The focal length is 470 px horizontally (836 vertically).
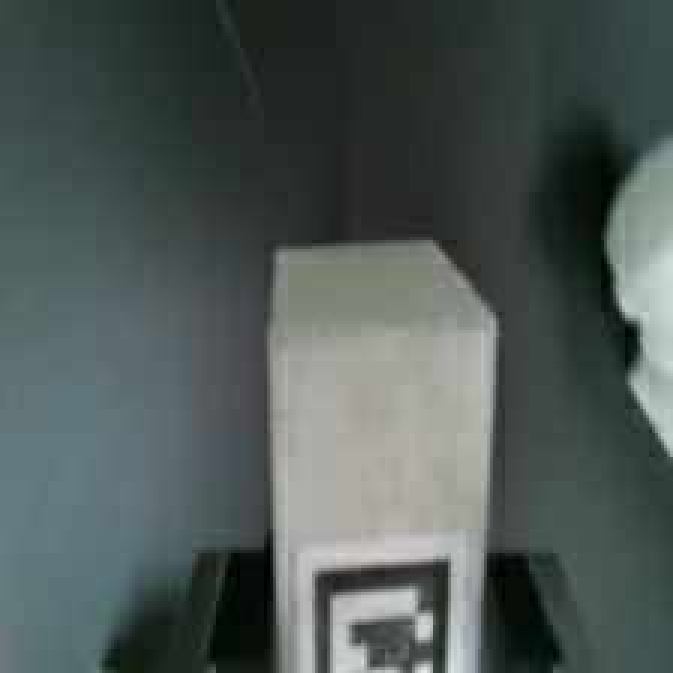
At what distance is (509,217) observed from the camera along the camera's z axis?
11.1 cm

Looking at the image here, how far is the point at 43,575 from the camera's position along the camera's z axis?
12.3 centimetres

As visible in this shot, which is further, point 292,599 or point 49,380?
point 49,380

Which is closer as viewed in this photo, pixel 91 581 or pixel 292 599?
pixel 292 599

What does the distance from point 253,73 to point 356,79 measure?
22mm

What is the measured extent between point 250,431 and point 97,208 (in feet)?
0.148

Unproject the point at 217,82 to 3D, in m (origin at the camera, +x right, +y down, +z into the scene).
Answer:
(-0.027, -0.030, 0.103)

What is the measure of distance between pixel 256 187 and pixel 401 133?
33mm

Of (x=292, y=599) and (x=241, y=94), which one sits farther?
(x=241, y=94)

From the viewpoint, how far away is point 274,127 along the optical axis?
0.105 meters

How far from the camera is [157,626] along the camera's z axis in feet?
0.417

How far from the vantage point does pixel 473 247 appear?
0.368 feet

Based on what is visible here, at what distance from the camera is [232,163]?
0.107 m

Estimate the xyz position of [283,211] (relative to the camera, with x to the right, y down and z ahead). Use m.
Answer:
(-0.013, -0.015, 0.109)

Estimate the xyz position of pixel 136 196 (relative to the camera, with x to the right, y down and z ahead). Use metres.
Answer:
(-0.046, -0.017, 0.107)

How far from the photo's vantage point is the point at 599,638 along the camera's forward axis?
0.133 meters

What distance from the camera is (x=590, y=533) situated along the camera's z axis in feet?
0.418

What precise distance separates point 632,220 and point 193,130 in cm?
9.2

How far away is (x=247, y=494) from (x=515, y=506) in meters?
0.070

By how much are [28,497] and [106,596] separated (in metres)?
0.024

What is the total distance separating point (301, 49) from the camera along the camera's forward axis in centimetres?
10.3
